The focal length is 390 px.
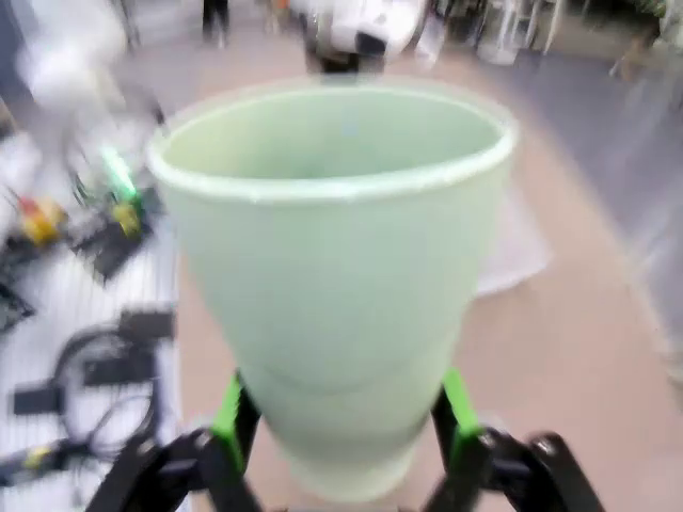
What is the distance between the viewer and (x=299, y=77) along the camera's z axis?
2.357ft

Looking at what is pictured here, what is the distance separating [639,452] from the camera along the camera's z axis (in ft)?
1.083

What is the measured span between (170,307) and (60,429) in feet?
0.957

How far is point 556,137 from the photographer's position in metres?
1.936

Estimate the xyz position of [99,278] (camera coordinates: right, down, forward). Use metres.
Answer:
(-0.455, 0.014, 0.631)

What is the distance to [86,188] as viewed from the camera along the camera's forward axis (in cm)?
66.6

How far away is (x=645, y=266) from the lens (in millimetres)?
1471

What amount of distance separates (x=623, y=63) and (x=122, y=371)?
163.48 inches

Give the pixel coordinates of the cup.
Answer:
(336, 256)

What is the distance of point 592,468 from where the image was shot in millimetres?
330

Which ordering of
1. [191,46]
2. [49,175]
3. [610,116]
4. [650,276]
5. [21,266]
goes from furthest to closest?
1. [191,46]
2. [610,116]
3. [650,276]
4. [49,175]
5. [21,266]

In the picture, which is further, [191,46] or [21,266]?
[191,46]

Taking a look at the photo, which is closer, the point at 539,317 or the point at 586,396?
the point at 586,396

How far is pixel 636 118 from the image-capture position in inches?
83.44

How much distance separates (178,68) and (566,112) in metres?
2.678

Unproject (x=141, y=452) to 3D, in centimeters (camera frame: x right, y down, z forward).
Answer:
(-5.2, 4.7, 8.4)

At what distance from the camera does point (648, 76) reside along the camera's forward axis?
2575mm

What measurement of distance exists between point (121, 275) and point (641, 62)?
4668 mm
